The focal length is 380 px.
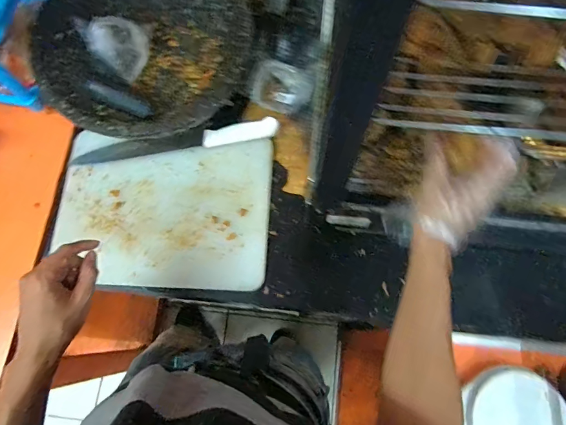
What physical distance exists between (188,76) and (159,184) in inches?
7.56

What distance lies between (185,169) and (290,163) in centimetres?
18.3

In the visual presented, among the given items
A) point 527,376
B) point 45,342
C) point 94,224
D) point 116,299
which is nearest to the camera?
point 45,342

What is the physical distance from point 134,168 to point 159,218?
4.21 inches

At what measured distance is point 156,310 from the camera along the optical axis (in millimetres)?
1188

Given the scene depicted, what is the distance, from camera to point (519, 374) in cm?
54.9

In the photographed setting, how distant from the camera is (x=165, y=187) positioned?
2.191 ft

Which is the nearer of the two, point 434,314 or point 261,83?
point 434,314

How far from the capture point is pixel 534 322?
2.110 ft

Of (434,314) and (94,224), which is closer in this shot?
(434,314)

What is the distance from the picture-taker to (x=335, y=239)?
2.135 feet

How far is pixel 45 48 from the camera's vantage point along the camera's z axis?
0.659m

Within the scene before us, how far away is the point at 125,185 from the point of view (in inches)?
26.41

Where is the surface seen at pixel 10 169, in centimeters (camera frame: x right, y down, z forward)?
(-48.0, -7.5, 68.2)

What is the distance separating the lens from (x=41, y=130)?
69.0 centimetres

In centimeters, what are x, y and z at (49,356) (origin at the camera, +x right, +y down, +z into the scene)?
(-24.4, 15.1, 40.3)

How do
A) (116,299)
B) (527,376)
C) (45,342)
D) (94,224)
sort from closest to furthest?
(45,342) < (527,376) < (94,224) < (116,299)

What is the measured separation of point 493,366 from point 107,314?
1025 mm

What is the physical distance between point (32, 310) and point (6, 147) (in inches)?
16.51

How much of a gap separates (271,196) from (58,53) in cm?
43.8

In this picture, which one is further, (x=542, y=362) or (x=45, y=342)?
(x=542, y=362)

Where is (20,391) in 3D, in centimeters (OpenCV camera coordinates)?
(-26.2, 17.8, 38.5)

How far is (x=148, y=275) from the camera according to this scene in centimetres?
62.2
